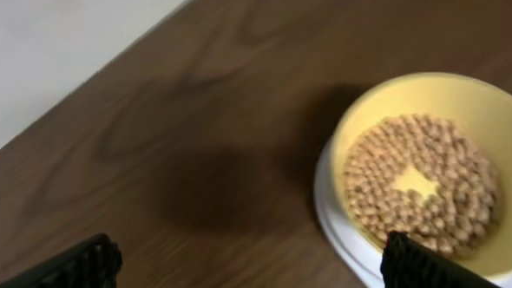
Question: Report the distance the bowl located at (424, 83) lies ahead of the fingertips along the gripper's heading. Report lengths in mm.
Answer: 112 mm

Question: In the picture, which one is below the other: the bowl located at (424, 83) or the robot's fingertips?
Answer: the robot's fingertips

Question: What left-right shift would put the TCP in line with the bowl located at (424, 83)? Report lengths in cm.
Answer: 11.2 cm right

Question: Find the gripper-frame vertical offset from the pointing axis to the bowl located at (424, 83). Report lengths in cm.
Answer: 3.3 cm up

